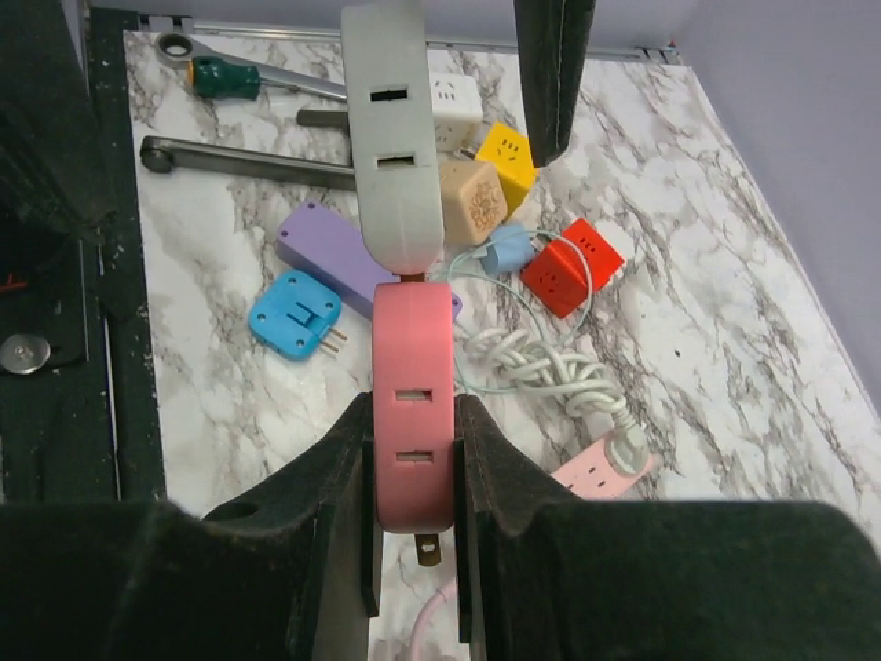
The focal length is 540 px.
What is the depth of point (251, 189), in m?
0.47
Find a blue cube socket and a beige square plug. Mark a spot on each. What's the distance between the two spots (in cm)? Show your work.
Blue cube socket: pixel (292, 317), depth ≈ 42.5 cm
Beige square plug: pixel (472, 196), depth ≈ 45.5 cm
Gap in the image plane ≈ 17.6 cm
Depth gap = 45.5 - 42.5 = 3.0 cm
Total distance = √(gap in the image plane² + depth gap²) = √(17.6² + 3.0²) = 17.9 cm
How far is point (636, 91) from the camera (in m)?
0.69
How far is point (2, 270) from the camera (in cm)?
37.7
